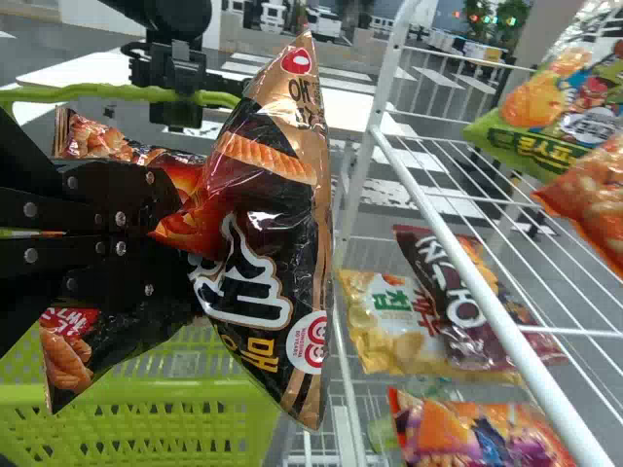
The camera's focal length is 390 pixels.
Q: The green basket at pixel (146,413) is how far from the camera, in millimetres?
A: Close to 268 mm.
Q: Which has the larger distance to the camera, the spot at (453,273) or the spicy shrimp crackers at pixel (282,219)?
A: The spot at (453,273), it's more distant.
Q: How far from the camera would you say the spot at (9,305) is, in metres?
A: The camera is 0.102 m from the spot at (9,305).
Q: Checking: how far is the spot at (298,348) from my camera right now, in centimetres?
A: I'd say 14.3 cm.
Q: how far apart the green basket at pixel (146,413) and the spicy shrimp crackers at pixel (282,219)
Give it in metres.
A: The distance is about 0.213 m.
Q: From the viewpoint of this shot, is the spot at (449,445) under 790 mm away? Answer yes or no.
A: Yes.
